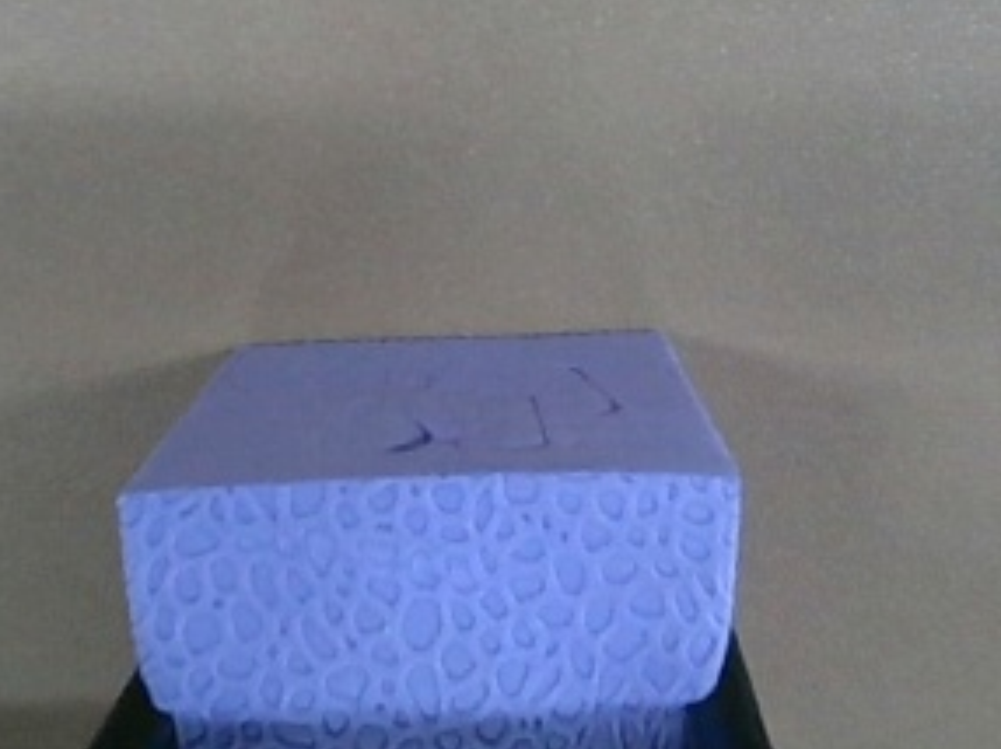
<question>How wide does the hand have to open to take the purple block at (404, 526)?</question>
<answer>2.4 in.</answer>
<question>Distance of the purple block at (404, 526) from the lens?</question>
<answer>5.3 in.</answer>
